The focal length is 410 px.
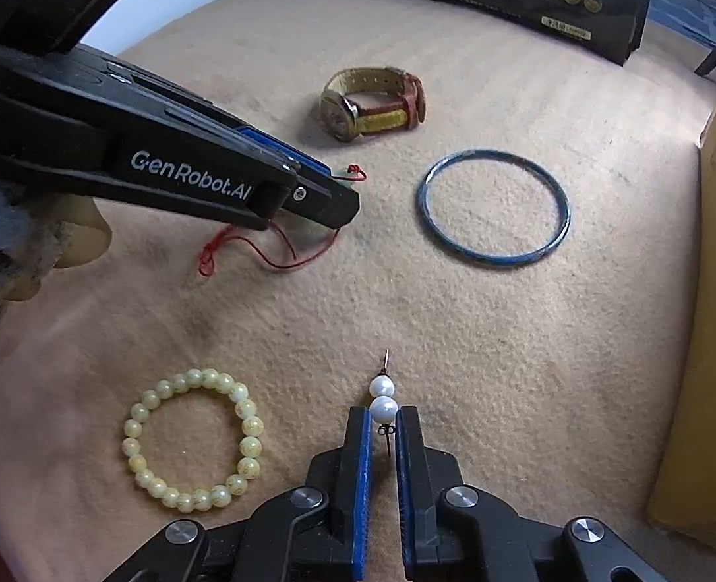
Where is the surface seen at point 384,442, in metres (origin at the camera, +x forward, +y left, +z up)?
(0.128, -0.009, -0.050)

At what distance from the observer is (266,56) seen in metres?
0.286

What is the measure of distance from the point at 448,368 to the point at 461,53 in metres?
0.243

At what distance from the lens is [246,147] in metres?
0.085

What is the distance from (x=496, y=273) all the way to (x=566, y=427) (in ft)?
0.220

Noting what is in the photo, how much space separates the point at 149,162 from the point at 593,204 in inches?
7.34

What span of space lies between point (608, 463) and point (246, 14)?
1.596 feet

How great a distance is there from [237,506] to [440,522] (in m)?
0.084

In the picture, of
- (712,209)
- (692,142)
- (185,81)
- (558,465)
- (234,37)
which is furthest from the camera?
(234,37)

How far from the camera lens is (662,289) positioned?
0.470 ft

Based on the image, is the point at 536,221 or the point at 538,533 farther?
the point at 536,221

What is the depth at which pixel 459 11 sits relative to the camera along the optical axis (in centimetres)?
31.2

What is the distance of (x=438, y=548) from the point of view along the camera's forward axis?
2.59 inches

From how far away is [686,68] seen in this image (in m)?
0.262

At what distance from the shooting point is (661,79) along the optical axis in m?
0.245

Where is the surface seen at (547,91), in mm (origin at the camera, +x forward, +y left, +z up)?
(227, -124, 136)

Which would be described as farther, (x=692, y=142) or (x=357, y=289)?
(x=692, y=142)

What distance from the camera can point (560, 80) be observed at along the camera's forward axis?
23.6cm

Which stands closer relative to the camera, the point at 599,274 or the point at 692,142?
the point at 599,274

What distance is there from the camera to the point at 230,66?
285mm

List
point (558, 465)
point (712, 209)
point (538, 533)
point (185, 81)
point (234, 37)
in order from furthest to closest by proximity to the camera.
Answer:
1. point (234, 37)
2. point (185, 81)
3. point (712, 209)
4. point (558, 465)
5. point (538, 533)

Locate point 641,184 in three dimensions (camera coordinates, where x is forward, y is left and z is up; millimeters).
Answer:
(177, -153, 61)

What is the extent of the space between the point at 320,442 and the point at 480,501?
7.1 centimetres
